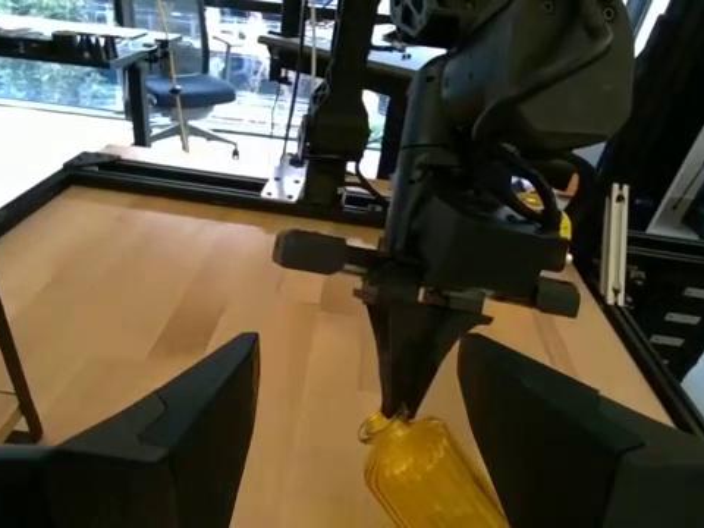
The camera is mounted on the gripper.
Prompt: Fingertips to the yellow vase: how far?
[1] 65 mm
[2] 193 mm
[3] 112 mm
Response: [2]

